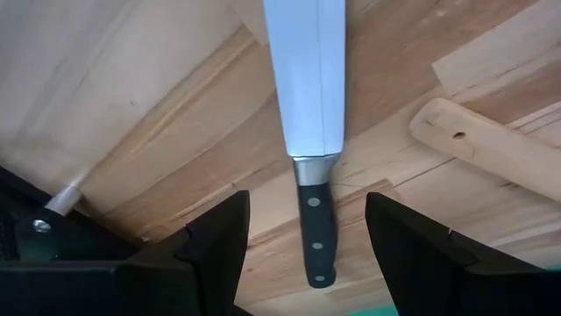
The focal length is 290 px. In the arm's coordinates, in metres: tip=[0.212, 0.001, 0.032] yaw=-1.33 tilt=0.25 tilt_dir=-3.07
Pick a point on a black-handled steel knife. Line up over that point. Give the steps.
Black-handled steel knife: at (308, 132)
Where the gripper would land: (307, 172)
Error right in the image: about 0.001 m
Error up in the image: about 0.020 m
Image right, in the arm's axes = (cos(yaw), sin(yaw)) = (cos(-1.33), sin(-1.33)) = (0.238, -0.971)
Image up, in the arm's axes = (-sin(yaw), cos(yaw)) = (0.971, 0.238)
Move = error right * image right + error up * image up = 0.001 * (0.238, -0.971) + 0.020 * (0.971, 0.238) = (0.020, 0.004) m
Target = tip + move = (0.212, 0.001) + (0.020, 0.004) = (0.232, 0.005) m
Length of the move = sqrt(0.020^2 + 0.004^2) = 0.02040 m
Lined up before the move (within 0.02 m)? 0.02040 >= 0.02, so no
